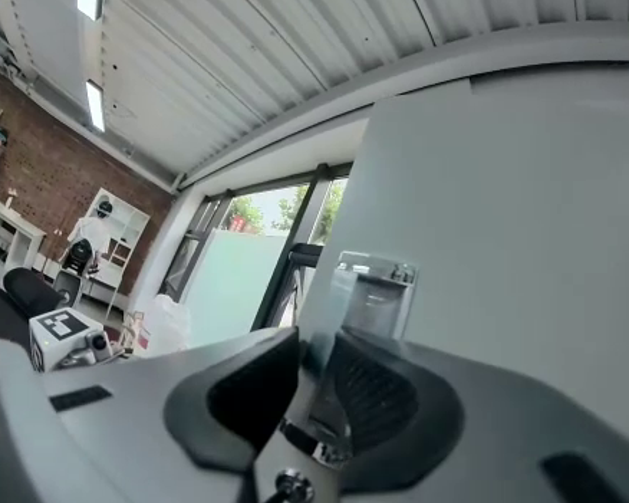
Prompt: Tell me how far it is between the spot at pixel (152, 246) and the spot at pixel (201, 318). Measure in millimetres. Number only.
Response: 2482

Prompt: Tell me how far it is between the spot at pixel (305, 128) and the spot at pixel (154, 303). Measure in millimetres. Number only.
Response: 1461

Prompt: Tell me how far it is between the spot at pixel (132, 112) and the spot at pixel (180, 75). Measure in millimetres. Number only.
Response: 1459

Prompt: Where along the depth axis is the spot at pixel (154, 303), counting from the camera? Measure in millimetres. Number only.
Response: 1074

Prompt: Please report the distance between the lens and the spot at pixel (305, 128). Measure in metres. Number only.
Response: 1.378

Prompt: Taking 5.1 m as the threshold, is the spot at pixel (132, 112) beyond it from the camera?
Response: No.

